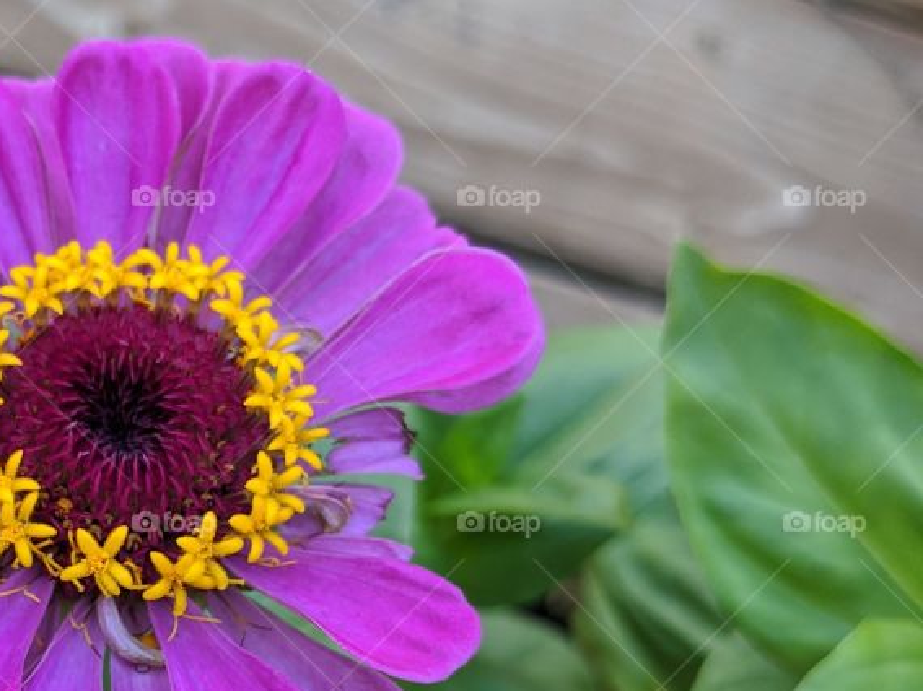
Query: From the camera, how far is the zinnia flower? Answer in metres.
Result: 0.219 m
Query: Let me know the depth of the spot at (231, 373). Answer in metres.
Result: 0.223 m
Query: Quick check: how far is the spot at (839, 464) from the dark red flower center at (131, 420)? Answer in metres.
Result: 0.058 m
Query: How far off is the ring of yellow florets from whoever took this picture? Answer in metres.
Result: 0.214 m
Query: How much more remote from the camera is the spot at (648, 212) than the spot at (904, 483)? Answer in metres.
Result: 0.102 m
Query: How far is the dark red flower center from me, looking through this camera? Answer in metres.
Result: 0.221 m
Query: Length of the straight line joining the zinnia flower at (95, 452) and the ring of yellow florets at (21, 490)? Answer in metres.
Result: 0.008 m
